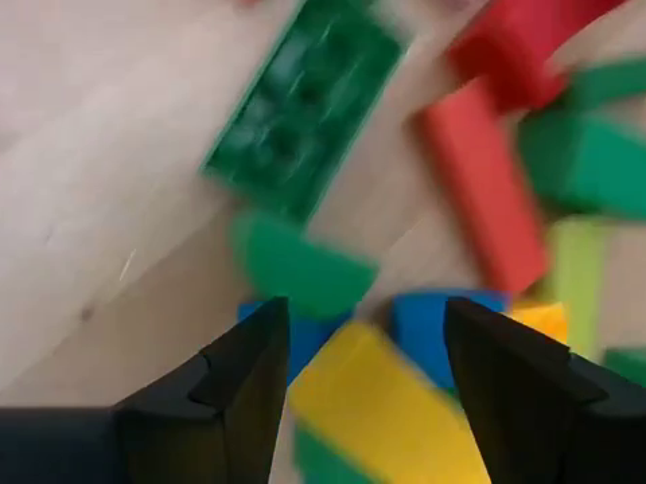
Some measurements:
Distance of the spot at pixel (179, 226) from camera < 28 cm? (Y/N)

Y

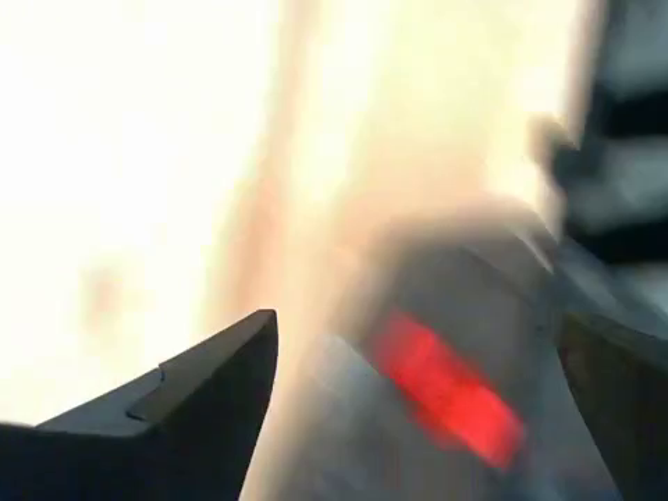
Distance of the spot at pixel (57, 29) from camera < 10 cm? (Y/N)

N

